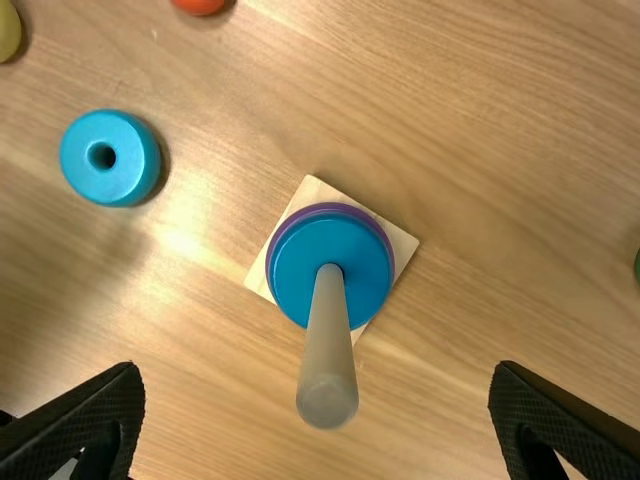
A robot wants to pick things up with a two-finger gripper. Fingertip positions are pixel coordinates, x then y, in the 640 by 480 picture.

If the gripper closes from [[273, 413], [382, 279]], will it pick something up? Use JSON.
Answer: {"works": true}

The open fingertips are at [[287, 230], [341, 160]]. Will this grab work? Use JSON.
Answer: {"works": false, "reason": "finger_hits_object"}

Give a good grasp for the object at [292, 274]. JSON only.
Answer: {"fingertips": [[262, 340], [388, 326]]}

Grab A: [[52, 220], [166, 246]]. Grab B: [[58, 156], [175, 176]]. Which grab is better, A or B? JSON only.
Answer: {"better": "B", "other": "misses"}

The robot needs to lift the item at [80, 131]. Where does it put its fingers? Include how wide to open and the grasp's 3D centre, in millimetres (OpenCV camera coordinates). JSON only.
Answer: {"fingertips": [[111, 221], [124, 96]], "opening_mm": 83, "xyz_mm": [-131, -55, 259]}

